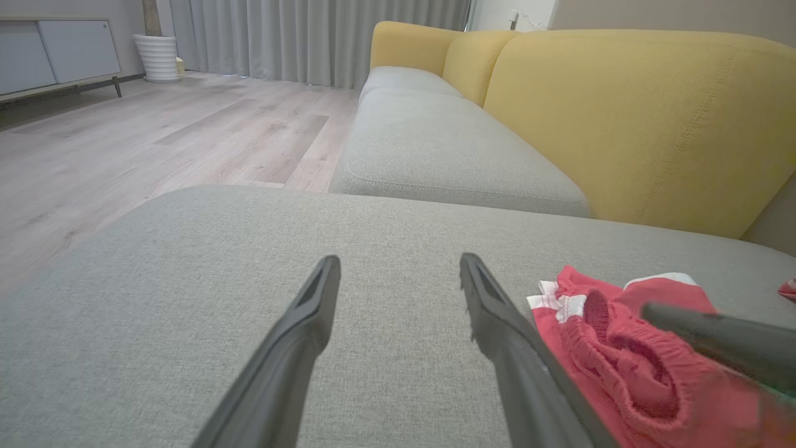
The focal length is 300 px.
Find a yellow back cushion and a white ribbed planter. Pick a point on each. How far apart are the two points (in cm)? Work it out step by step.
Yellow back cushion: at (653, 109), depth ≈ 56.3 cm
White ribbed planter: at (156, 45), depth ≈ 248.6 cm
Difference in the image plane ≈ 291.3 cm
Depth difference = 248.6 - 56.3 = 192.3 cm
Straight-line distance = sqrt(difference in the image plane^2 + depth difference^2) = sqrt(291.3^2 + 192.3^2) = 349.0 cm
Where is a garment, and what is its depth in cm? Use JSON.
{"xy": [670, 400], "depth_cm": 15.1}
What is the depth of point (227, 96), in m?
2.434
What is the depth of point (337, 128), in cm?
205.1
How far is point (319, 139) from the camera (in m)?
1.798
